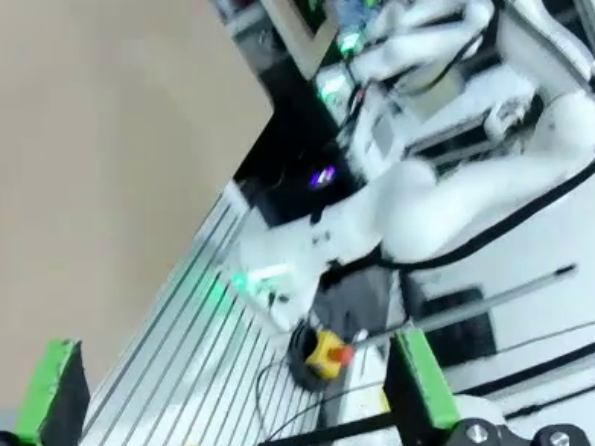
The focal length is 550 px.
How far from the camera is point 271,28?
2.15m

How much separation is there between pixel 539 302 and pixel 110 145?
3.13 m

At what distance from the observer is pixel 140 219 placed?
0.62 m

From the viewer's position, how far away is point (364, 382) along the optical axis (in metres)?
1.31

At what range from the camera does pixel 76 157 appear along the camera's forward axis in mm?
556

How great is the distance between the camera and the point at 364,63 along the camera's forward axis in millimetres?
2013

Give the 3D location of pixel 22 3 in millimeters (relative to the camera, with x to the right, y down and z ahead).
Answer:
(-314, -252, 545)

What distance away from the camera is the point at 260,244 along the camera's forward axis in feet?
3.55

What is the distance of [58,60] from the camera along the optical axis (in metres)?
0.58

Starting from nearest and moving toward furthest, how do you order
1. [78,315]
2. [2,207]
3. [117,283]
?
[2,207], [78,315], [117,283]

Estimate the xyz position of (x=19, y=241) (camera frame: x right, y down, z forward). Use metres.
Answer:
(-0.247, 0.018, 0.448)

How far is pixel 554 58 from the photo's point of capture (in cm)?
76.3

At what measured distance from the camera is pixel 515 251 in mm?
3748

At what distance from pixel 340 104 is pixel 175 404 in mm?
1531

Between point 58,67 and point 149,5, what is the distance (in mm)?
303

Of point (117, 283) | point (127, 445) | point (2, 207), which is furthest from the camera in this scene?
point (127, 445)

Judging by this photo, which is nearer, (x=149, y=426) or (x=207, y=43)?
(x=149, y=426)

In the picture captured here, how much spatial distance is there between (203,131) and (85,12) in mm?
257

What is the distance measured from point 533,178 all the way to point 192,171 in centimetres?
51.0

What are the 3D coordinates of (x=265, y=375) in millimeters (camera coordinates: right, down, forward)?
(-57, 291, 1027)

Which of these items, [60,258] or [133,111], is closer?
[60,258]

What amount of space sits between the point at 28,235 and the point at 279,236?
640mm

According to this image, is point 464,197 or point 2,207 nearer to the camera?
point 2,207
